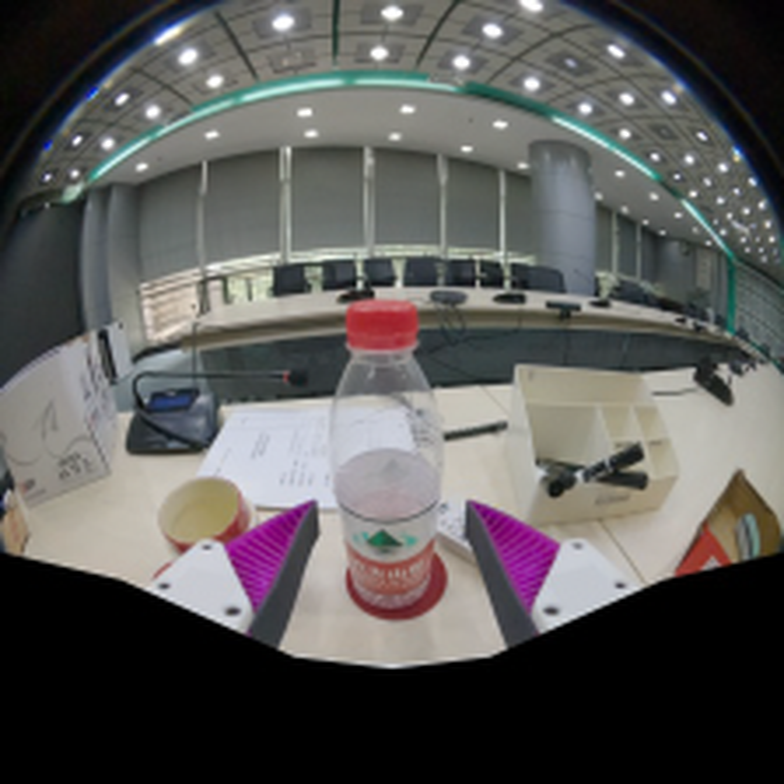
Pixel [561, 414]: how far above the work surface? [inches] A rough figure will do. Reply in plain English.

Measured up from the work surface, pixel [561, 414] is at 3 inches.

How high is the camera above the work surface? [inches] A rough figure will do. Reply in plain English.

The camera is 10 inches above the work surface.

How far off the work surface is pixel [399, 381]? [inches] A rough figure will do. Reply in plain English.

Measured up from the work surface, pixel [399, 381] is at 8 inches.

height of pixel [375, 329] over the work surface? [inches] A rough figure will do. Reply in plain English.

Relative to the work surface, the height of pixel [375, 329] is 9 inches.

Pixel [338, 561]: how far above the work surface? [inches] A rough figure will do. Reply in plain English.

Measured up from the work surface, pixel [338, 561] is at 0 inches.

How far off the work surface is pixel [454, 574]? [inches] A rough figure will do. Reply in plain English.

Pixel [454, 574] is 0 inches above the work surface.

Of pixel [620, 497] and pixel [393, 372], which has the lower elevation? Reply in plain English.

Of pixel [620, 497] and pixel [393, 372], pixel [620, 497] is lower.

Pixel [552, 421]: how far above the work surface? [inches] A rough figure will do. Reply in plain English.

Relative to the work surface, the height of pixel [552, 421] is 3 inches.

